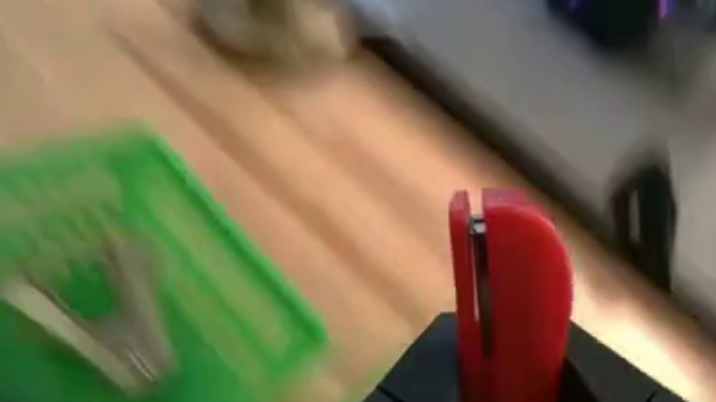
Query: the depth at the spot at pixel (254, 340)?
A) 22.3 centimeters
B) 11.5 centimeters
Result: A
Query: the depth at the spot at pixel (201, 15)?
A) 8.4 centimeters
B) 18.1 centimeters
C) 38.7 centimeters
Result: C
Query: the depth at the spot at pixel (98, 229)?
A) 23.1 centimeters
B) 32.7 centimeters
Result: A
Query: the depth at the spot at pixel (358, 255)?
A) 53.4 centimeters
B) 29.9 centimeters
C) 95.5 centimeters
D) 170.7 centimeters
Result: B
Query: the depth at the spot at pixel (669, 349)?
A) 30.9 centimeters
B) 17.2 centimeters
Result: A
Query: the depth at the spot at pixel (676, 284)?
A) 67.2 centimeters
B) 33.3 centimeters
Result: B
